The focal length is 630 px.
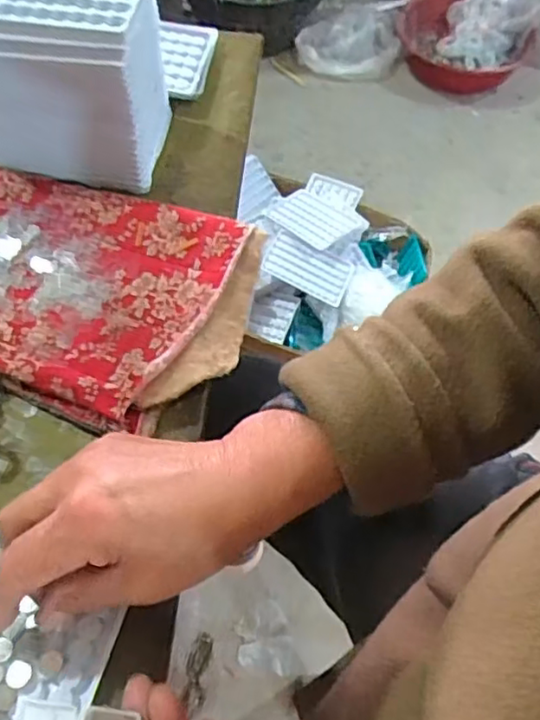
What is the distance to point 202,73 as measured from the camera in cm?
53.3

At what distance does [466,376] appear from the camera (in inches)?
11.74

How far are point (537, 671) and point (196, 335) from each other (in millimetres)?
254

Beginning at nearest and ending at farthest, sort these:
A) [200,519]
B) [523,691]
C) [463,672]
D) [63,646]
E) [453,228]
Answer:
[523,691] → [463,672] → [200,519] → [63,646] → [453,228]

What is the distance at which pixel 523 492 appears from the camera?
1.349 ft

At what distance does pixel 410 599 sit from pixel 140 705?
190mm

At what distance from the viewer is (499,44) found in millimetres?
1627

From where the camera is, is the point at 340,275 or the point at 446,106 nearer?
the point at 340,275

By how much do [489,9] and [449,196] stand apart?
49.7 centimetres

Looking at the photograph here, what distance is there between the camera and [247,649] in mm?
942

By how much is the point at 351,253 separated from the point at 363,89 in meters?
0.87

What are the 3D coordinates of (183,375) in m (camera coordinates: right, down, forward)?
(-0.052, 0.009, 0.370)

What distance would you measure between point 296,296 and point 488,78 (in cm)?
105.8

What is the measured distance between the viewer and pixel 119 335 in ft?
1.28

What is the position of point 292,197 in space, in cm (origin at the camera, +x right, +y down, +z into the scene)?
(3.6, -25.9, 102.3)

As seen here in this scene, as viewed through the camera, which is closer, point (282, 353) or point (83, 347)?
point (83, 347)

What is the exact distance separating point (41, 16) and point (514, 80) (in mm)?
1541

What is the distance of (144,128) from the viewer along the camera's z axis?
438 millimetres

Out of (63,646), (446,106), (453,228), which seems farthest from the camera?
(446,106)

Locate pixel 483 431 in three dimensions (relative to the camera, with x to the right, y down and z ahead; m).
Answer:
(0.100, 0.034, 0.302)

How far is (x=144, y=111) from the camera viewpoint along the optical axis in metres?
0.43

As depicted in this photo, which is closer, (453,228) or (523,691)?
(523,691)

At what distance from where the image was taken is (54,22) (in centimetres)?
38.2
